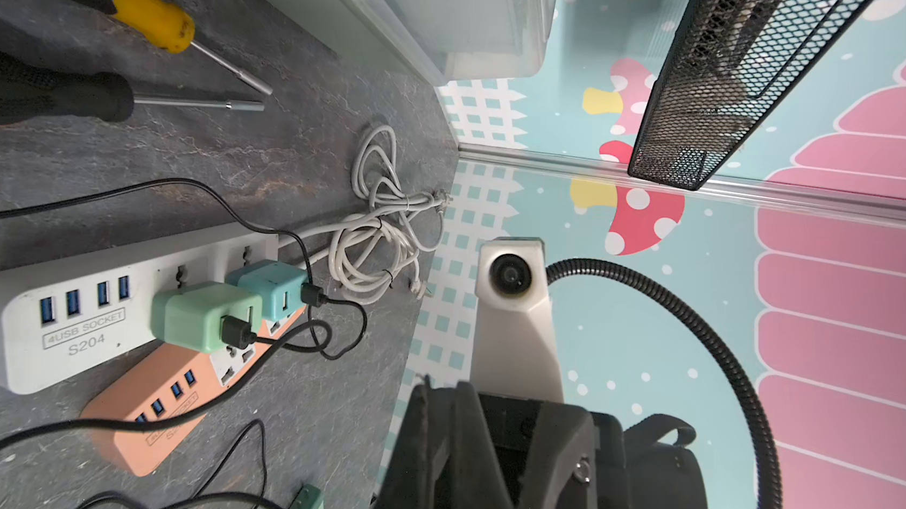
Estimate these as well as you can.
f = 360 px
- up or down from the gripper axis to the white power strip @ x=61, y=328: down
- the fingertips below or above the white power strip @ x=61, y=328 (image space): below
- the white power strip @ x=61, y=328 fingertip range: 201 mm
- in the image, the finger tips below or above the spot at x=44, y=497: above
